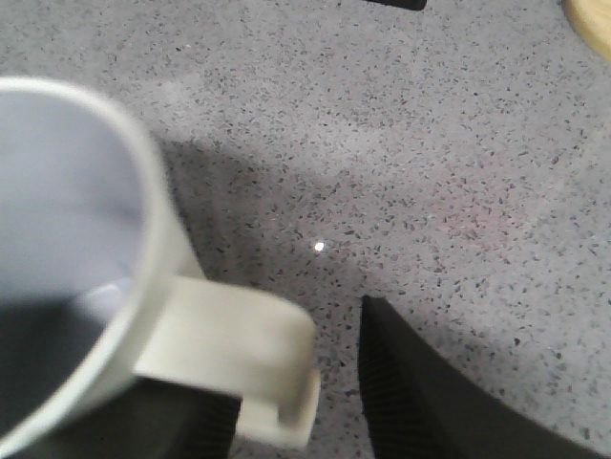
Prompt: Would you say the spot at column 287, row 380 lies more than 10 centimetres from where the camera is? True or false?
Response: false

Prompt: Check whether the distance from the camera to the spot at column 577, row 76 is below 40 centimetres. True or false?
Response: true

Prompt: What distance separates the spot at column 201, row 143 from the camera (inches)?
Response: 8.7 inches

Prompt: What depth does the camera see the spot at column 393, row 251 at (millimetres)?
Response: 189 millimetres

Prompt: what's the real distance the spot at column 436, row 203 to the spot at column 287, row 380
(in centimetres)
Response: 14.9 centimetres

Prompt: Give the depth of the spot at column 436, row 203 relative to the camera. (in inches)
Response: 8.0 inches

